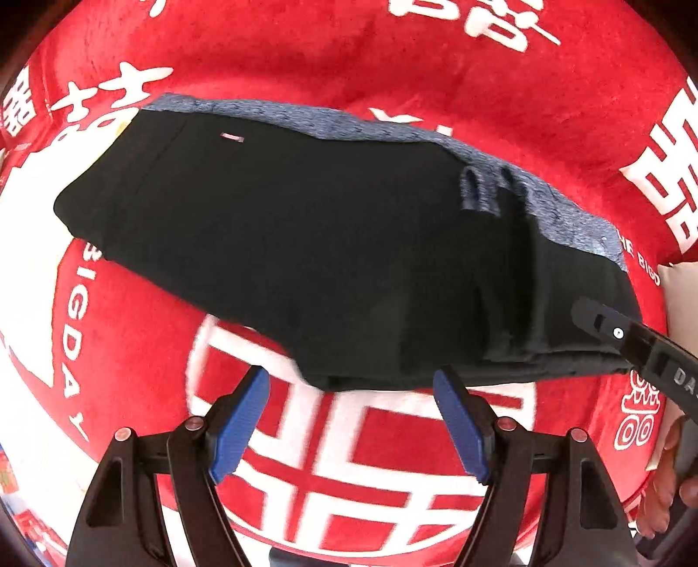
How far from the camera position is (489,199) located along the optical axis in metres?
0.17

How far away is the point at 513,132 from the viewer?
0.764 ft

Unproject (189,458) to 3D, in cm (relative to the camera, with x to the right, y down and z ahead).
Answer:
(-4.4, 4.4, 5.3)

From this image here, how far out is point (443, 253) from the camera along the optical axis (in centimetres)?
16.9

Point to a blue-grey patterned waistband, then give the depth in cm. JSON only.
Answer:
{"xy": [563, 214], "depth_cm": 16.8}

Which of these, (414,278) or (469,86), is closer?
(414,278)

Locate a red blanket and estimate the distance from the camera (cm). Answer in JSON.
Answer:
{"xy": [393, 74], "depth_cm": 21.5}

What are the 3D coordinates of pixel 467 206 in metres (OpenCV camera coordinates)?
(0.084, -0.066, 0.175)

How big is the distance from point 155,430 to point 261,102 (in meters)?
0.30

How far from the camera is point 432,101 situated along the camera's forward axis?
236mm

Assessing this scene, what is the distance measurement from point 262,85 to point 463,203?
27.2cm

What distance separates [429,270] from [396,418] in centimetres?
9.7

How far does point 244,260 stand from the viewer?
17.3 centimetres

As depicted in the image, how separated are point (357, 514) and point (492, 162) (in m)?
0.29

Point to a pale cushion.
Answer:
(681, 297)

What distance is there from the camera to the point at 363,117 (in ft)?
0.81

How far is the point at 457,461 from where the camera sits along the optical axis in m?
0.15

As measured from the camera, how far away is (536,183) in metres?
0.18

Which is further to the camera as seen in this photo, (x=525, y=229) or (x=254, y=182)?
(x=254, y=182)

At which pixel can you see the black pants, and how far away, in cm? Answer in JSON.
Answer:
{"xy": [332, 262], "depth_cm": 17.5}
